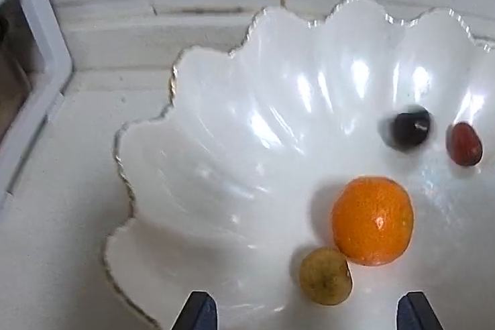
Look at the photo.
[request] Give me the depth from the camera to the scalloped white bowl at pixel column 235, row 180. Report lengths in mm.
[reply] 224 millimeters or so.
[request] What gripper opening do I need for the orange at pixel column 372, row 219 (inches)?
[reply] About 1.6 inches, judging by the image.
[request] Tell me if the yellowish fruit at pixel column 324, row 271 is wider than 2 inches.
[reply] nope
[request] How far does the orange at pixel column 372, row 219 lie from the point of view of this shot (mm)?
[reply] The depth is 187 millimeters.
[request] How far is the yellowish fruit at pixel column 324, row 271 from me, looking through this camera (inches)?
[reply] The camera is 7.4 inches from the yellowish fruit at pixel column 324, row 271.
